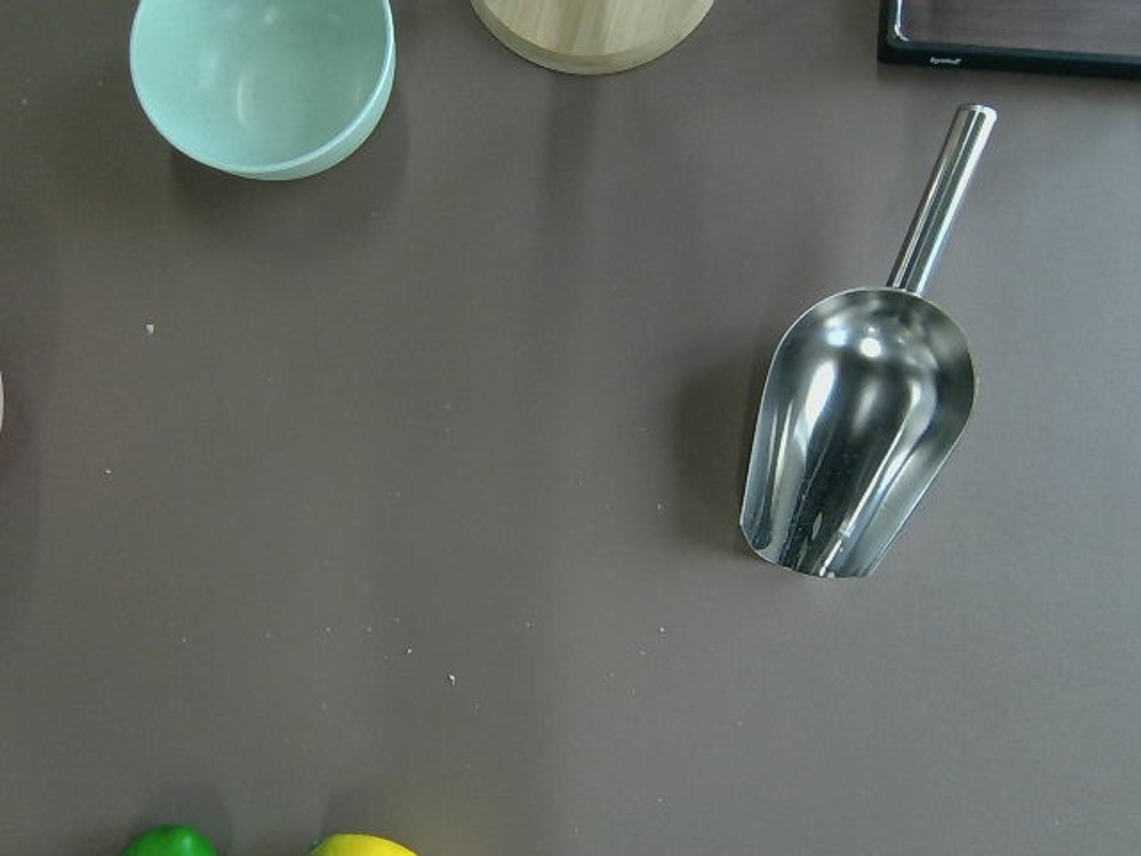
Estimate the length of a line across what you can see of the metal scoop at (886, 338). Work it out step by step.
Real size: about 8.3 cm
Opposite edges: (823, 300), (974, 391)
Apparent size = sqrt((974 - 823)^2 + (391 - 300)^2) = 176 px
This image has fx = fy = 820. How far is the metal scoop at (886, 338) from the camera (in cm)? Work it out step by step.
Depth = focal length * real size / apparent size = 820 * 8.3 / 176 = 38.7 cm
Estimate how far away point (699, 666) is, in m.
0.43
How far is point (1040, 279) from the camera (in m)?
0.43
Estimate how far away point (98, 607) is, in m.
0.45
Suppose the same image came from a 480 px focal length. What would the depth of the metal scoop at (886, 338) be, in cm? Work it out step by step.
Depth = focal length * real size / apparent size = 480 * 8.3 / 176 = 22.6 cm
